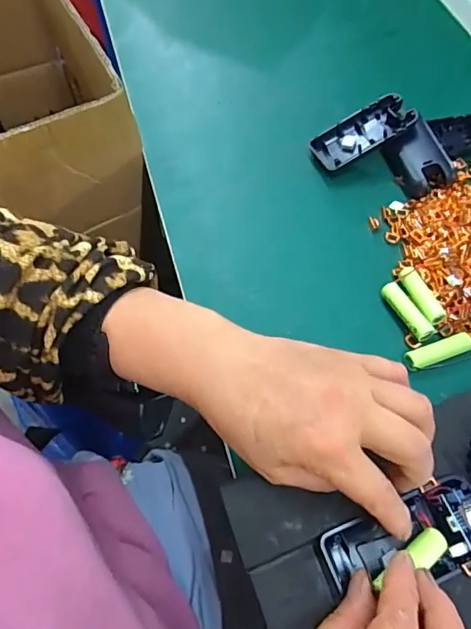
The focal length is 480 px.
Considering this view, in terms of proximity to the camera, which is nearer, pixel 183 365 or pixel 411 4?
pixel 183 365

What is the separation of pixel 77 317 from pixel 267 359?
4.24 inches

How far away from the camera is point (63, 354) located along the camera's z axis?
0.908 feet

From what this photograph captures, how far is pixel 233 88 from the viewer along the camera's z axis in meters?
0.494

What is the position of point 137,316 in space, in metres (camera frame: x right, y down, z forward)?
(-0.055, 0.001, 0.275)

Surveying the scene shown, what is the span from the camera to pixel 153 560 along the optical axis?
1.310 ft

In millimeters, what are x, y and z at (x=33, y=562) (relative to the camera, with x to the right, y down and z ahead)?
(-80, 99, 200)

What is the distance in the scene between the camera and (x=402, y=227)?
405 mm

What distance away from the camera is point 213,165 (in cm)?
44.7

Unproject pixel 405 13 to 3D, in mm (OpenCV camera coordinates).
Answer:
(202, -356, 555)

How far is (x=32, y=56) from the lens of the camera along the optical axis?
595 millimetres

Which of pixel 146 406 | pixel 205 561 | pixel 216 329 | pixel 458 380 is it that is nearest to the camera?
pixel 216 329

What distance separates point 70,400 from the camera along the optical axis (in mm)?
334

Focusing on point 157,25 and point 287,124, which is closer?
point 287,124

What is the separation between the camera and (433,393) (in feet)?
1.124

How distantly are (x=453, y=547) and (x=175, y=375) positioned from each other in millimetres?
180

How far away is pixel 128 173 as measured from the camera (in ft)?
1.536

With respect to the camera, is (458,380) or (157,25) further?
(157,25)

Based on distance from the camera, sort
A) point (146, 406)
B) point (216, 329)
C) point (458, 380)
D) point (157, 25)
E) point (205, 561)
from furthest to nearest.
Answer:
point (157, 25) > point (205, 561) > point (458, 380) > point (146, 406) > point (216, 329)

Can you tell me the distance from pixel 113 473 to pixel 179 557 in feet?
0.305

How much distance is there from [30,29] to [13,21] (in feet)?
0.067

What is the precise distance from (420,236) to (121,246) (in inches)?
9.61

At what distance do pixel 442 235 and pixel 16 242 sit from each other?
1.038ft
